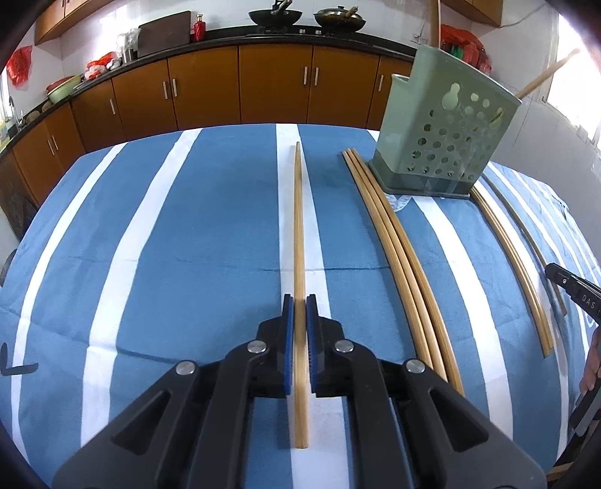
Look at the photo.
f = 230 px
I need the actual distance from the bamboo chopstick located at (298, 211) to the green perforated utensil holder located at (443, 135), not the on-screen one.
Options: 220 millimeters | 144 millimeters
144 millimeters
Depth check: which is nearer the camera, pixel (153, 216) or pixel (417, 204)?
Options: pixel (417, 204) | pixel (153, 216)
pixel (153, 216)
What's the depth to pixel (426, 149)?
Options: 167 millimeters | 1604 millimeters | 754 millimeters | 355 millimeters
167 millimeters
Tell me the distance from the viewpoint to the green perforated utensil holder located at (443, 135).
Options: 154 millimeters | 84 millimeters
154 millimeters
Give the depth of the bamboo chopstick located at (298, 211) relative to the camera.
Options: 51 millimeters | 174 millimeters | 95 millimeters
174 millimeters
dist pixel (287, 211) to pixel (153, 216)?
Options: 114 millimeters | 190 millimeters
114 millimeters
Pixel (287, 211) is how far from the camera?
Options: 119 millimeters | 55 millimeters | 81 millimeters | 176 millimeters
176 millimeters
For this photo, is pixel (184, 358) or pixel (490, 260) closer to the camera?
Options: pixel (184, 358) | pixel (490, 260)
pixel (184, 358)
